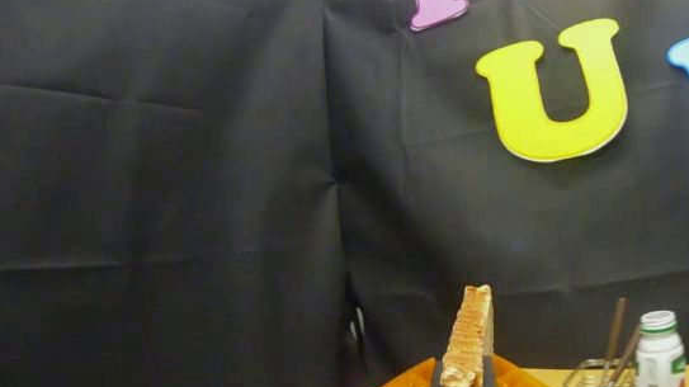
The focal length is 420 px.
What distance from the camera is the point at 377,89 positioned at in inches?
41.90

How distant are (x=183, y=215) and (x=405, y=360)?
668 mm

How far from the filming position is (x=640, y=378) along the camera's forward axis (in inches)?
12.45

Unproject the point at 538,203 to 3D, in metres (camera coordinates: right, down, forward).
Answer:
(0.373, 0.023, 0.742)

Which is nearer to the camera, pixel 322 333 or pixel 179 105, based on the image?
pixel 179 105

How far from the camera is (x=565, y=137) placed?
28.02 inches

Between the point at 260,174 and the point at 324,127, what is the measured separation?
26.5 centimetres

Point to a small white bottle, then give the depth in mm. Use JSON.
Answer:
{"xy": [657, 381], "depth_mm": 293}

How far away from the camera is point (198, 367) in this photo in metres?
0.766

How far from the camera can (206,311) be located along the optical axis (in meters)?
0.819

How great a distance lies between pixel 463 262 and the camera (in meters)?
0.858

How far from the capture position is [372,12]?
1.113 metres

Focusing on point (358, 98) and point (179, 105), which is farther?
point (358, 98)

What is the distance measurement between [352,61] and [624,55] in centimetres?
72.9

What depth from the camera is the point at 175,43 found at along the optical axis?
885 millimetres

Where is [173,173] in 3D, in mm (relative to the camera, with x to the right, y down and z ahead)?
(-375, -49, 845)

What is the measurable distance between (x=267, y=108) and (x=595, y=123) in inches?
30.26

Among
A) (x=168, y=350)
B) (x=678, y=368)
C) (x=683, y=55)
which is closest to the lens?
(x=678, y=368)
